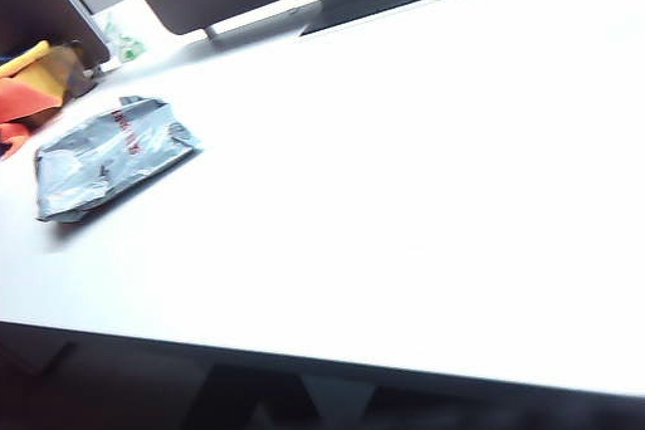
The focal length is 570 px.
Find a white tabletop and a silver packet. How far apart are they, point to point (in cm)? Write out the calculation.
White tabletop: at (485, 172), depth ≈ 46.1 cm
Silver packet: at (107, 154), depth ≈ 78.5 cm
Difference in the image plane ≈ 47.2 cm
Depth difference = 78.5 − 46.1 = 32.4 cm
Straight-line distance = √(difference in the image plane² + depth difference²) = √(47.2² + 32.4²) = 57.3 cm
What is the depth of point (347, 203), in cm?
51.2
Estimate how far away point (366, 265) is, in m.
0.44
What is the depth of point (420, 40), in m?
0.72
